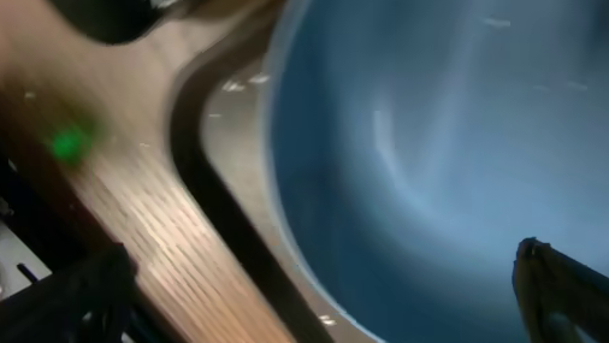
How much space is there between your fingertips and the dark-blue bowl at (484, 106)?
From the fingertips, the distance to the dark-blue bowl at (484, 106) comes to 4.6 inches.
